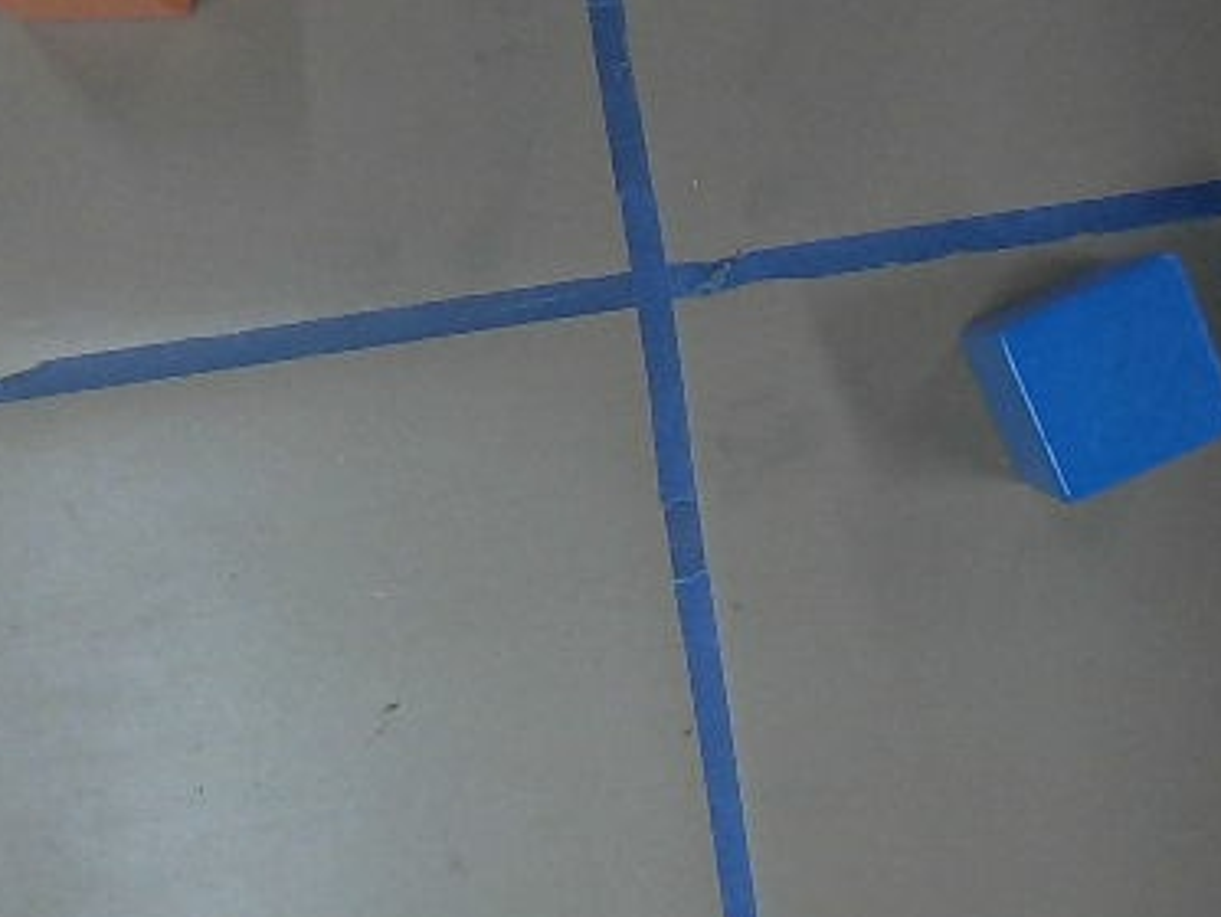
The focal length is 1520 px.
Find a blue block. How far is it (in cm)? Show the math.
Location: (1104, 378)
Edge pixels: (996, 422), (1210, 340)
Span in pixels = sqrt((1210 - 996)^2 + (422 - 340)^2) = 229 px
True span: about 5.8 cm
Depth = focal length * true span / span in pixels = 1520 * 5.8 / 229 = 38.5 cm
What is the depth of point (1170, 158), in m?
0.426
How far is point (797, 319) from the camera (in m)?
0.433
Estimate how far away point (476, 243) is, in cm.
42.9
